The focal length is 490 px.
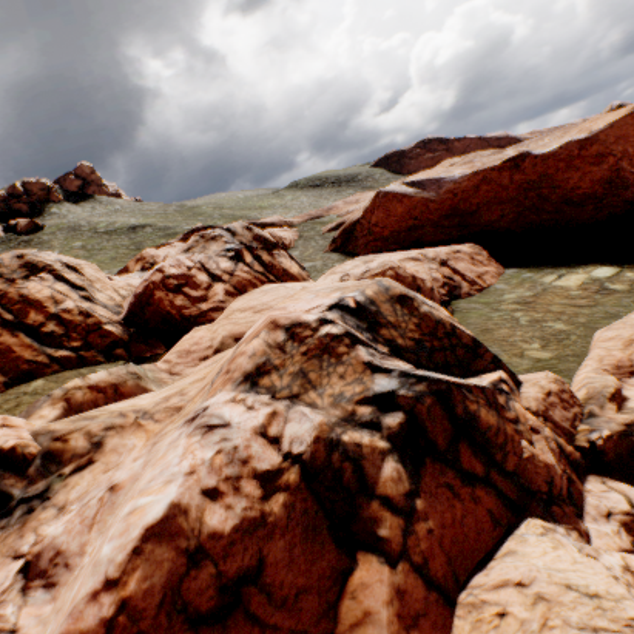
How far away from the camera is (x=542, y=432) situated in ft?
47.2

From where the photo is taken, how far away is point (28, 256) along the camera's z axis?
32617mm

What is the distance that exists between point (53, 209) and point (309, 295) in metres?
71.9

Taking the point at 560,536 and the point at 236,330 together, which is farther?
the point at 236,330

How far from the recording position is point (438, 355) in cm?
1562

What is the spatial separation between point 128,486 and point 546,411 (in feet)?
40.2

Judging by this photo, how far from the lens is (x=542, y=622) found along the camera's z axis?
27.9ft

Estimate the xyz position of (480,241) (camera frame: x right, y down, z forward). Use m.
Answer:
(13.66, -6.39, 44.76)

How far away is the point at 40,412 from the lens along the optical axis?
18893mm

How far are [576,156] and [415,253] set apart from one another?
1759 centimetres

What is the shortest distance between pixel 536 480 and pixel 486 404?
6.93ft

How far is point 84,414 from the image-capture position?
19.5 m

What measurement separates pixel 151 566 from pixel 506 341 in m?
21.8

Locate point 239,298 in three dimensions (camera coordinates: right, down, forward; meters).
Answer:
(-5.19, -1.18, 32.00)

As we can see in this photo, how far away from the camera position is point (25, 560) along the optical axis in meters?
11.8

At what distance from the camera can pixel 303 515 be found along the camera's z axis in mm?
9803

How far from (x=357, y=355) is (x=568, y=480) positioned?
21.4ft

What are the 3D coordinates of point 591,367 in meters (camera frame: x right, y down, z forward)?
(9.91, 1.92, 19.55)

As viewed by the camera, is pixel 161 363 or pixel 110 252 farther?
pixel 110 252

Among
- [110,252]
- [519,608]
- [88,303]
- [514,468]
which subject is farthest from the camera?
[110,252]

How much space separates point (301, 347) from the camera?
13.5 metres

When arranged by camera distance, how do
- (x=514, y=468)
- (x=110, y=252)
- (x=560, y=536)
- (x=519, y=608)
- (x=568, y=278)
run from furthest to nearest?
(x=110, y=252)
(x=568, y=278)
(x=514, y=468)
(x=560, y=536)
(x=519, y=608)
